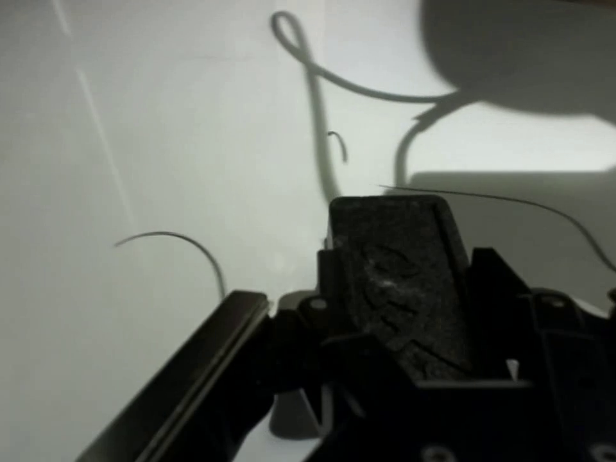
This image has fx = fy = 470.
Prompt: From the camera, how far is the spot at x=273, y=113?
Options: 31.5 cm | 18.0 cm
Response: 31.5 cm

Prompt: What depth does the camera see the spot at x=464, y=357 at?
Options: 110.3 cm | 13.8 cm | 55.2 cm | 27.6 cm
Response: 13.8 cm

Prompt: The spot at x=169, y=425 — depth?
Options: 8.2 cm | 5.7 cm | 16.7 cm | 11.7 cm
Response: 8.2 cm

Prompt: Could you estimate how far the spot at x=119, y=408 is from the camera?
Options: 38.3 cm | 17.6 cm | 3.7 cm | 8.1 cm
Response: 17.6 cm

Prompt: What distance separates the spot at x=110, y=365 from the camera?
Options: 11.2 cm | 18.7 cm
Response: 18.7 cm

Prompt: Let me know the depth of the spot at x=319, y=194.
Options: 5.2 cm | 2.4 cm | 11.5 cm | 25.3 cm
Response: 25.3 cm

